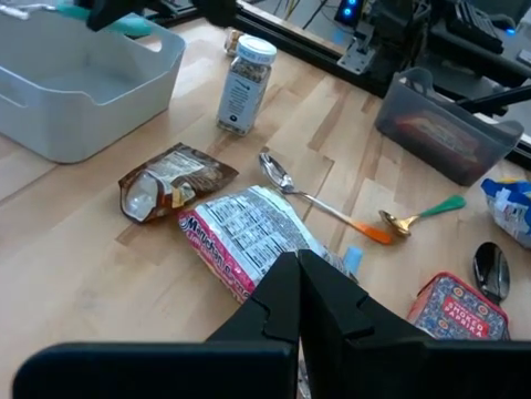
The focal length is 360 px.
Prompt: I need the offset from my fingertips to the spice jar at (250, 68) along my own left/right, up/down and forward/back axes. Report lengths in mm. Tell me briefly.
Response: Travel 24 mm left, 60 mm up and 325 mm forward.

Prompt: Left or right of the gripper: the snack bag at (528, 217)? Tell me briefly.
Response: Right, I think.

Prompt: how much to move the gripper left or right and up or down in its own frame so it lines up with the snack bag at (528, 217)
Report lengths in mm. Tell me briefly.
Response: It's 297 mm right and 101 mm down.

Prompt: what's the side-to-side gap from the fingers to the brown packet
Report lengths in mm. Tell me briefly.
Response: Around 89 mm left.

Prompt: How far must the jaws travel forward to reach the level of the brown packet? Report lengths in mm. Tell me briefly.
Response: Roughly 242 mm.

